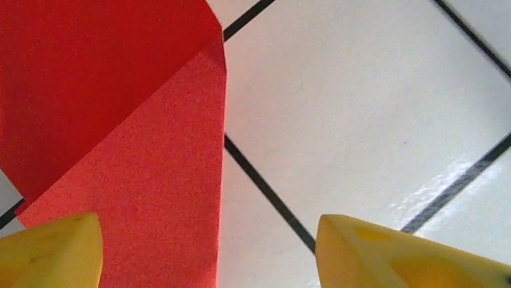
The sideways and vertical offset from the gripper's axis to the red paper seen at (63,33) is 4.6 centimetres left and 2.8 centimetres up.
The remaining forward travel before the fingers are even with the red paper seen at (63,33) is 5.7 centimetres.
